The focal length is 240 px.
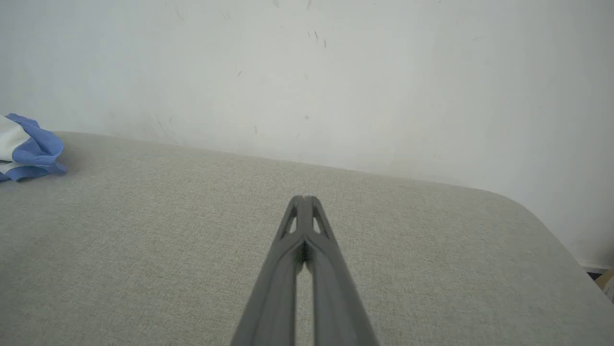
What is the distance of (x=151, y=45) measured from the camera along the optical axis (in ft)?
1.687

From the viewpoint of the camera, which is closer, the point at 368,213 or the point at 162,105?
the point at 368,213

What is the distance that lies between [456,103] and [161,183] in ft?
1.851

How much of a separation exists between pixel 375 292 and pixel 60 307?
0.291m

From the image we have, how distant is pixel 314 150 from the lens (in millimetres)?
596

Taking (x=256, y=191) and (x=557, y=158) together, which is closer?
(x=256, y=191)

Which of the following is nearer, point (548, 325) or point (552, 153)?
point (548, 325)

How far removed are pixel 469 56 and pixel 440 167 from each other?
24.8cm

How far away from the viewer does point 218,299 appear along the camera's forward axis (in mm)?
213

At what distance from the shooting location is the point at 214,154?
0.462 meters

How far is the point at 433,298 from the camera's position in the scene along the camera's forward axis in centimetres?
23.6

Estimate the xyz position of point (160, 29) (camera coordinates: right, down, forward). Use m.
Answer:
(-0.310, -0.303, 0.493)

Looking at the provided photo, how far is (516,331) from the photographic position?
21.6cm

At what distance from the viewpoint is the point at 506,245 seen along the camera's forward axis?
0.316 metres

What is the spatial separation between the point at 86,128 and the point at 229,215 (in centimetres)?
69.1

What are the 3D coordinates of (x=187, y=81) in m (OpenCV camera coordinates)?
(-0.277, -0.210, 0.549)

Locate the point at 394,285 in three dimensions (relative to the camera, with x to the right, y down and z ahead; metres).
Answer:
(0.092, 0.118, 0.243)

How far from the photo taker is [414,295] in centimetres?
23.7

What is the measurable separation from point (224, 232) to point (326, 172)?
218 mm

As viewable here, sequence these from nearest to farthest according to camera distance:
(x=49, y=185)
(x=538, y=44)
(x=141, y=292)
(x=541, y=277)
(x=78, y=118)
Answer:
1. (x=141, y=292)
2. (x=541, y=277)
3. (x=49, y=185)
4. (x=538, y=44)
5. (x=78, y=118)

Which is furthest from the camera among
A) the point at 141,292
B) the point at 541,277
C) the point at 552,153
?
the point at 552,153

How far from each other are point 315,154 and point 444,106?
0.301m

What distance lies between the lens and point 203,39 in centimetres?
49.0
